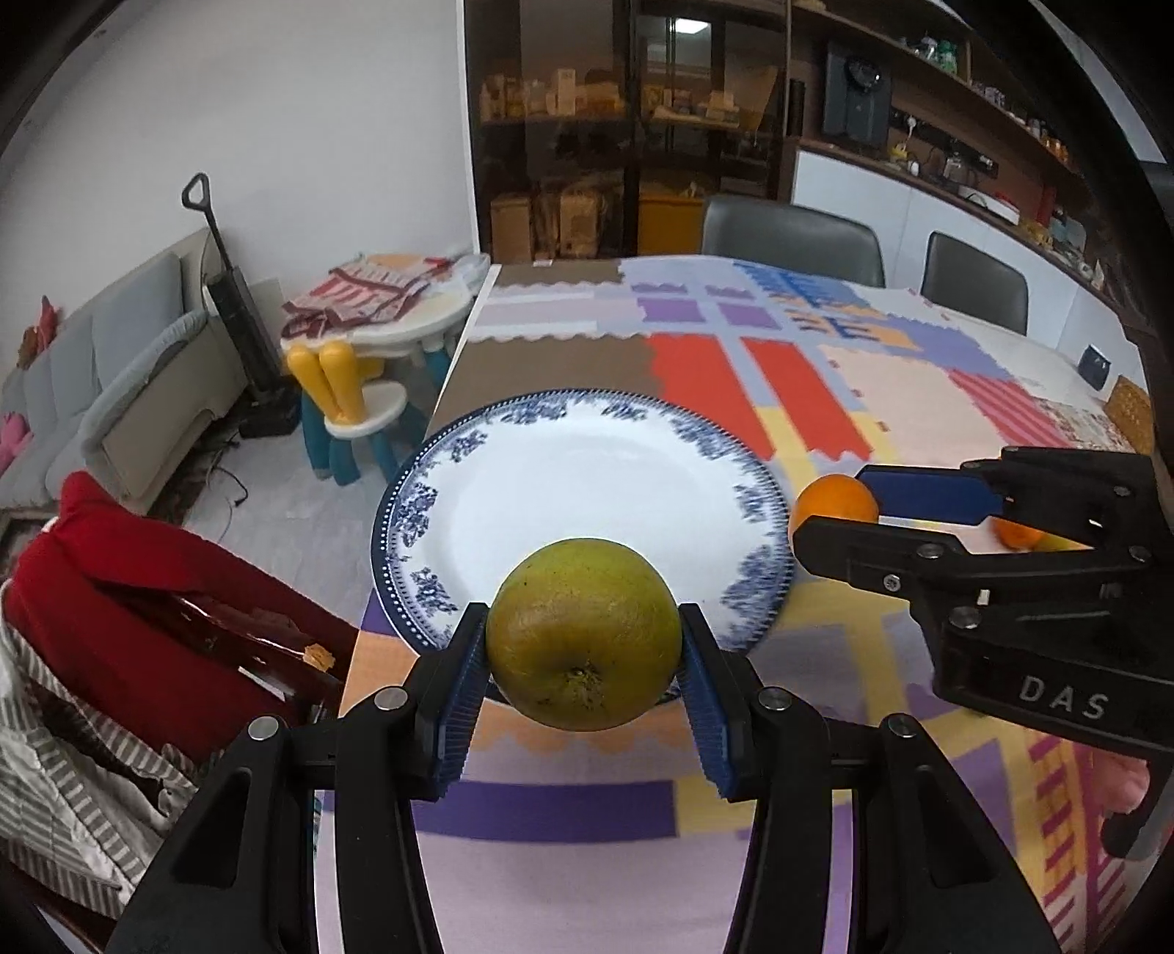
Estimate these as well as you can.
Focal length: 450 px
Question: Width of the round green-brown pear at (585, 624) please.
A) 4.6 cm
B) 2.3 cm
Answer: A

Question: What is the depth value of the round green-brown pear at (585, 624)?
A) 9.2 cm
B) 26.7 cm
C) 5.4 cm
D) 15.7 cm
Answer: A

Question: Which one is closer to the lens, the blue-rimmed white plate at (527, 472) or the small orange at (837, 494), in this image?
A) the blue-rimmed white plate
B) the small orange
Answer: B

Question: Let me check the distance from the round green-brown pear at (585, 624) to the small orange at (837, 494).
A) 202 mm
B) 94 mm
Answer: B

